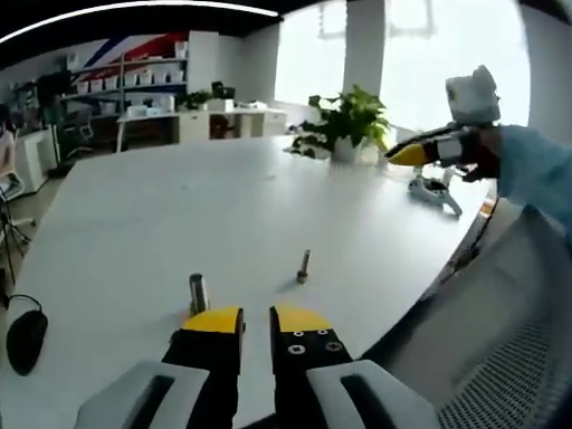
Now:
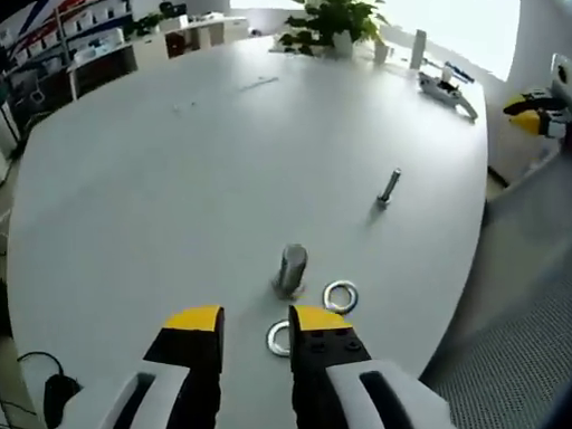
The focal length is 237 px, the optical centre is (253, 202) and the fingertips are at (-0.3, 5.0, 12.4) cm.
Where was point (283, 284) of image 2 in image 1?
[191, 303]
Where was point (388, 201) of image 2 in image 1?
[306, 277]
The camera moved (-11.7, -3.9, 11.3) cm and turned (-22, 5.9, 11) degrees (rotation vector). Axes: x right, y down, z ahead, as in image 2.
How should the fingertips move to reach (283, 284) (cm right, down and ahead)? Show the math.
In image 1: (191, 303)
Lens distortion: small
Without the rotation = (191, 303) rotated by (22, -5.9, -11) degrees = (182, 220)
Disparity in x = 182 - 283 = -101 px
Pixels from centre = 182 - 253 = -71 px
Depth = (focal length × move right - pixels from centre × move ahead) / disparity = (237 × (-11.7) - (-71) × 11.3) / (-101) = (-2772.9 - (-802.3)) / (-101) = -1970.6 / (-101) = 19.5 cm
Right of the camera ≈ 2.6 cm
Down from the camera ≈ 7.1 cm
From the fingertips = (right, down, depth) - fingertips = (2.6, 7.1, 19.5) - (-0.3, 5.0, 12.4) = (2.9, 2.1, 7.1) cm
Between the fingers? no
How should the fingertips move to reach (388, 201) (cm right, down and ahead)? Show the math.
In image 1: (306, 277)
Lens distortion: too large to triangulate
Depth ≈ 26.9 cm
Right of the camera ≈ 17.3 cm
Down from the camera ≈ -0.1 cm
From the fingertips = (right, down, depth) - fingertips = (17.3, -0.1, 26.9) - (-0.3, 5.0, 12.4) = (17.6, -5.1, 14.5) cm
Between the fingers? no
